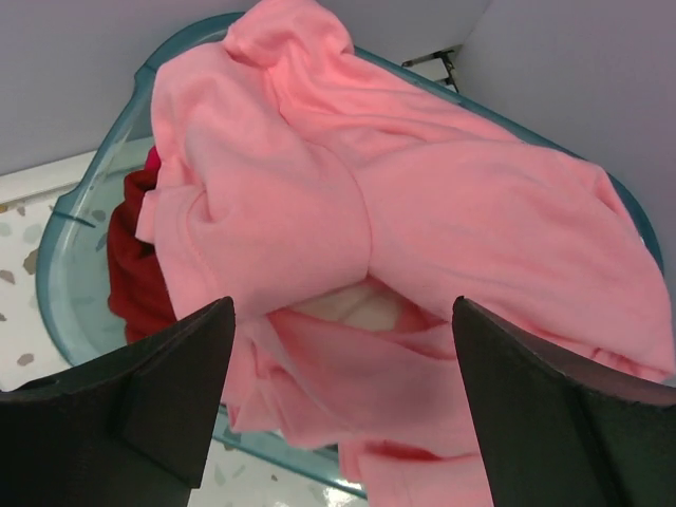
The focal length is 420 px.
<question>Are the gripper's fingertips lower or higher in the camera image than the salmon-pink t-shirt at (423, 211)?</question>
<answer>Lower.</answer>
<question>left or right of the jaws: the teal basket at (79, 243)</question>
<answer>Left.</answer>
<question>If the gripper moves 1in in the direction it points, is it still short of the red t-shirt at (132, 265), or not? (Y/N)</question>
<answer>Y.</answer>
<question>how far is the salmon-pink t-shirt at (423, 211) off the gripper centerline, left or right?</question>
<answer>Right 1.4in.</answer>
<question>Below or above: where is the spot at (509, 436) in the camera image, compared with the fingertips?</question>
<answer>Below.</answer>
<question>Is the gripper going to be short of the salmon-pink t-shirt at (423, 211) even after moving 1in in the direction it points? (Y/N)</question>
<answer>Y.</answer>
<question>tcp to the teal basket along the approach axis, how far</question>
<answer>Approx. 2.8in.</answer>
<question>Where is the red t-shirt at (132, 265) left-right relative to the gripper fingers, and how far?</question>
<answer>Left 4.6in.</answer>
